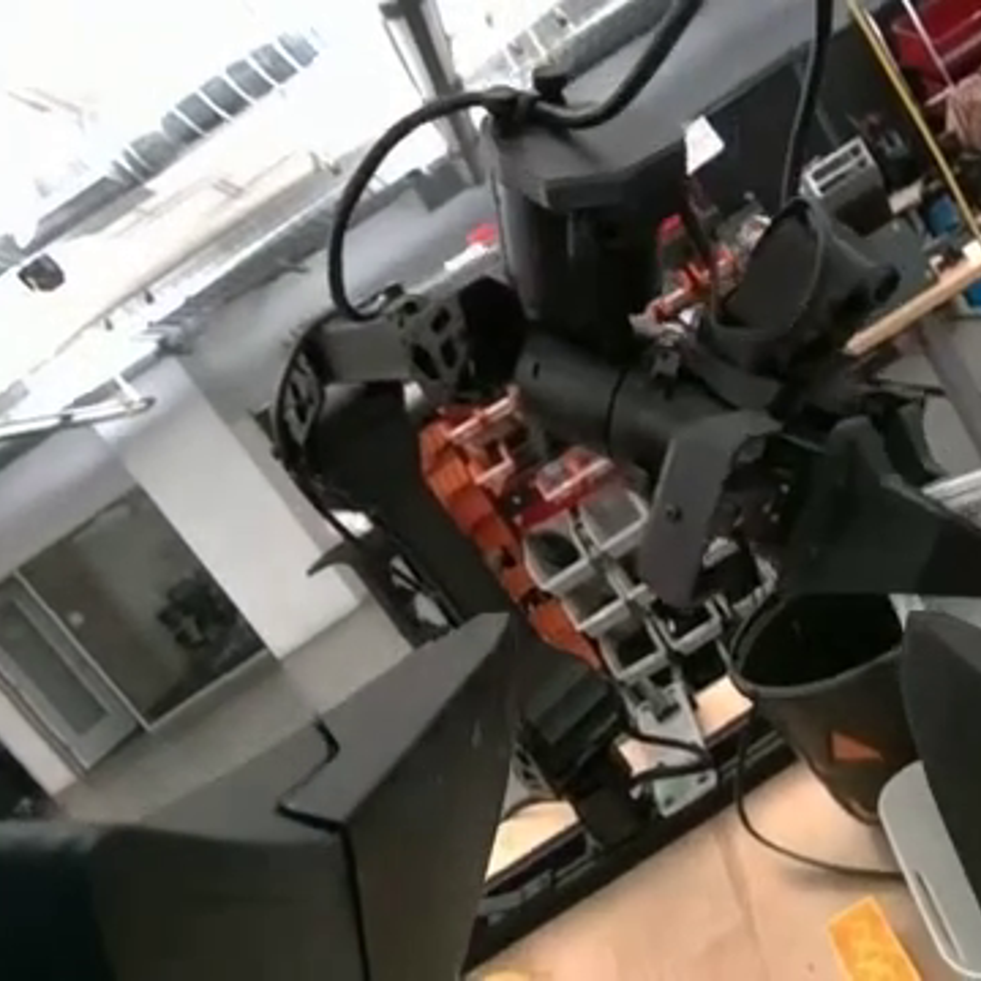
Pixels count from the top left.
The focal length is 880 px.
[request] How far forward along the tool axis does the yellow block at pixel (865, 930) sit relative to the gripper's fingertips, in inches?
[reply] 9.9 inches
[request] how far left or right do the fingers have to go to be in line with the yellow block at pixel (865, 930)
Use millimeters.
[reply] Right by 116 millimeters
